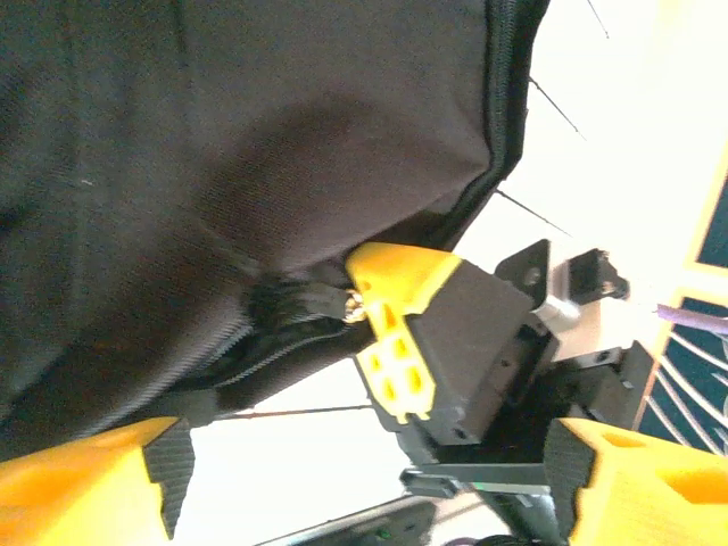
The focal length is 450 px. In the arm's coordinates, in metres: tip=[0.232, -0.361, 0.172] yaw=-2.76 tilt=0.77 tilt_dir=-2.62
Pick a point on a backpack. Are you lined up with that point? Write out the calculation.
Backpack: pixel (228, 148)
Spot straight below the gripper: (222, 334)
Gap right in the picture ≈ 0.021 m
Gap up in the picture ≈ 0.052 m
Picture right, in the arm's axes = (cos(yaw), sin(yaw)) = (cos(-2.76), sin(-2.76)) = (-0.928, -0.372)
Picture up, in the arm's axes = (-sin(yaw), cos(yaw)) = (0.372, -0.928)
Move = gap right × picture right + gap up × picture up = 0.021 × (-0.928, -0.372) + 0.052 × (0.372, -0.928) = (0.000, -0.056) m
Target = tip + move = (0.232, -0.361) + (0.000, -0.056) = (0.232, -0.417) m
Length of the move = √(0.000² + (-0.056)²) = 0.056 m
Lined up (within 0.02 m)? 0.056 ≥ 0.02, so no
